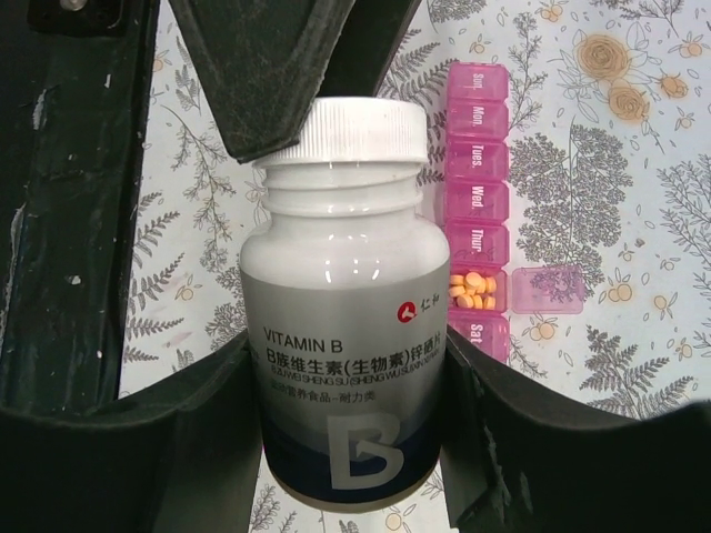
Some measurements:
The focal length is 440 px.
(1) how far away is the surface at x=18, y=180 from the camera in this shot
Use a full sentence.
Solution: Looking through the camera, the surface at x=18, y=180 is about 11.6 inches away.
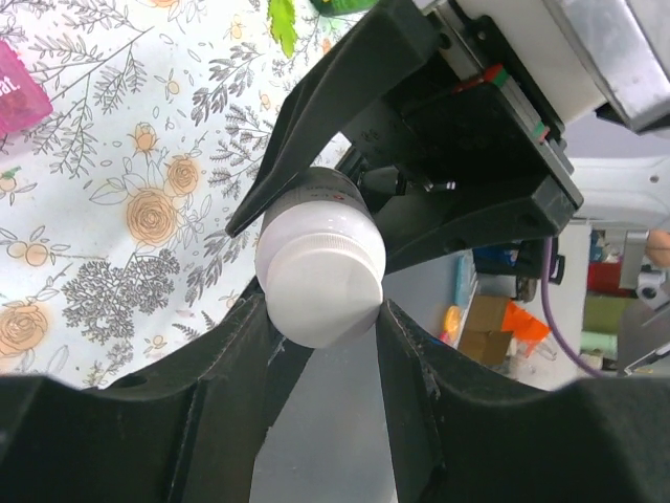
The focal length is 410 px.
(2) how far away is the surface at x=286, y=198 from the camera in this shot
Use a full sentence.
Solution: Looking through the camera, the surface at x=286, y=198 is about 6.4 inches away.
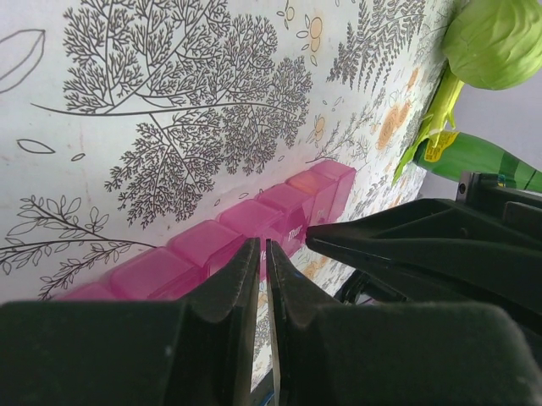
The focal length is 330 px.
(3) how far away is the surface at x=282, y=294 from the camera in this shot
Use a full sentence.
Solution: Looking through the camera, the surface at x=282, y=294 is about 3.3 inches away.
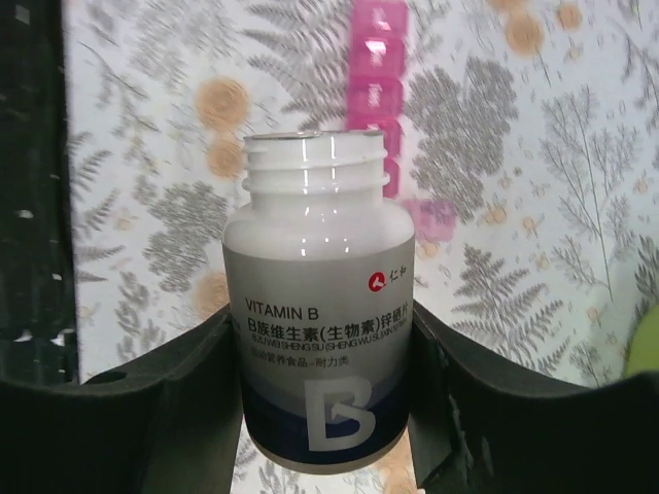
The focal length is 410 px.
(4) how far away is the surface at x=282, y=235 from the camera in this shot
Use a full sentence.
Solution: Looking through the camera, the surface at x=282, y=235 is about 3.4 inches away.
